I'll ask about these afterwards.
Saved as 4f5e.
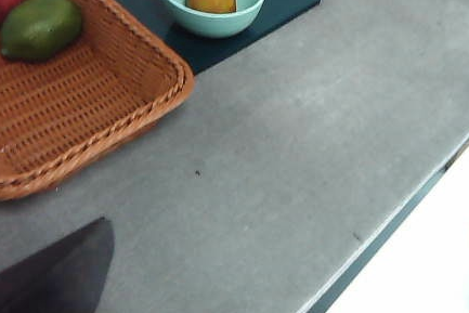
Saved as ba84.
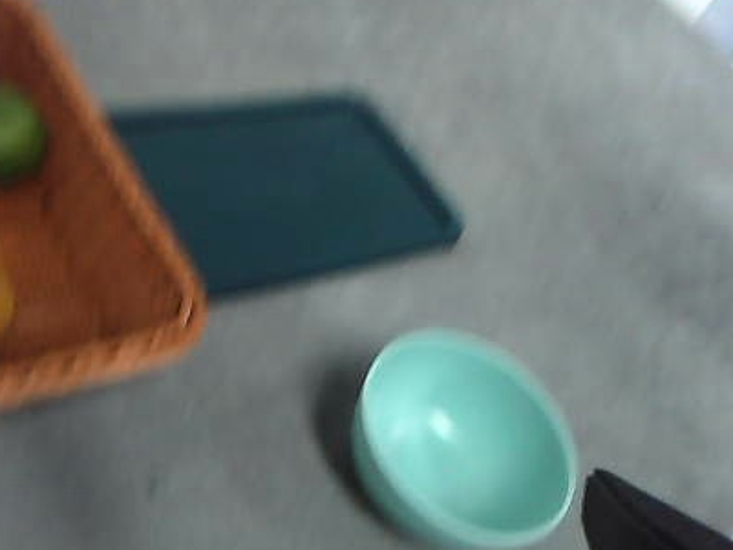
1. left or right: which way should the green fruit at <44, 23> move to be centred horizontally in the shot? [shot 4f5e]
right
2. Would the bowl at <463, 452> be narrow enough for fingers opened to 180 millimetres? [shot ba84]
yes
